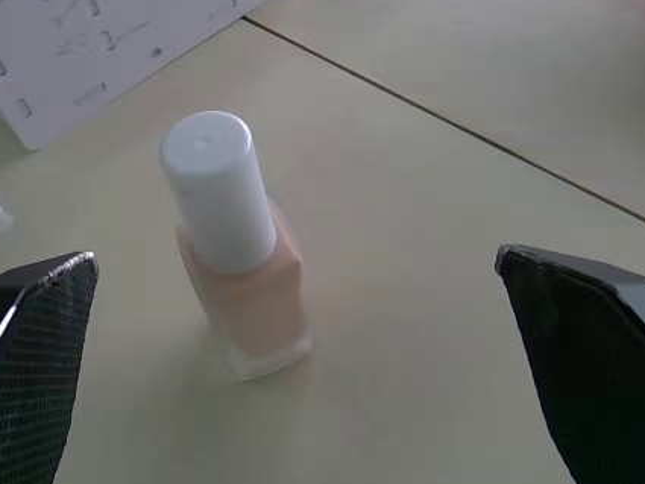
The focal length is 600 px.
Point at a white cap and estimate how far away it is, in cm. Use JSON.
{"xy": [210, 166], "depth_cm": 14.5}
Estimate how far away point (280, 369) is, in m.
0.222
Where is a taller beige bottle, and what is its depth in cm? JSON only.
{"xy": [237, 246], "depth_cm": 16.5}
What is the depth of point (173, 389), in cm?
22.4
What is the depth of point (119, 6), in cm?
29.6
